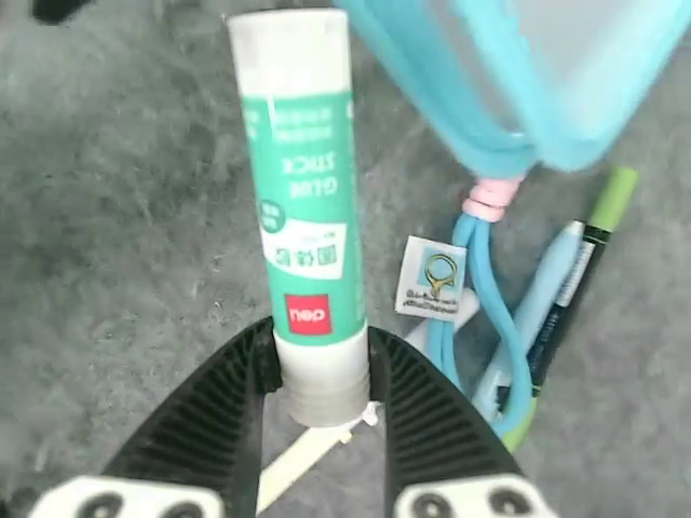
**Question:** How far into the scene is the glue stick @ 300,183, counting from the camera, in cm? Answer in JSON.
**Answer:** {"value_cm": 9.7}

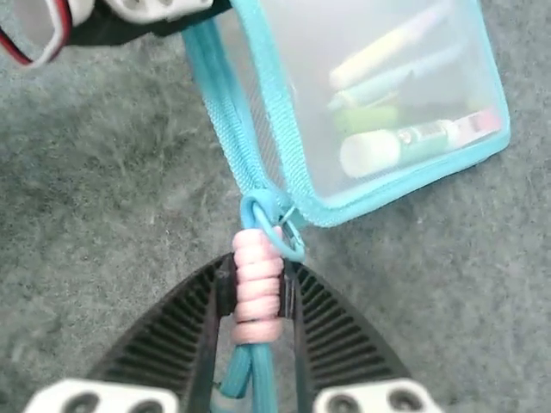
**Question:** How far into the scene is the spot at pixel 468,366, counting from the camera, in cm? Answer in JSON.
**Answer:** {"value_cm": 24.9}

